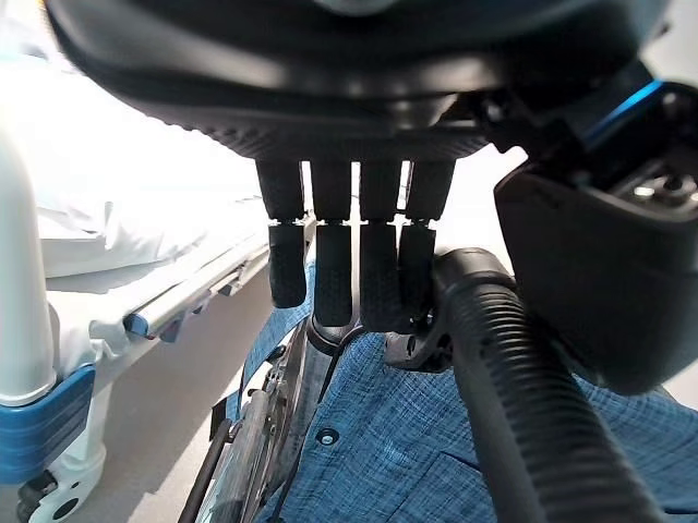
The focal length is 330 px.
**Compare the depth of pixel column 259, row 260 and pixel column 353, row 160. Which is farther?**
Pixel column 259, row 260.

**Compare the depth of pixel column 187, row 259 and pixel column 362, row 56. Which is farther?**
Pixel column 187, row 259.

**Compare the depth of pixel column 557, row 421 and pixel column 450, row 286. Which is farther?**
Pixel column 450, row 286.

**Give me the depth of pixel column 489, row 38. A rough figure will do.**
Approx. 2 in.

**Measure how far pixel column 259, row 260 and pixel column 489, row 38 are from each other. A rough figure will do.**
Approx. 28 in.

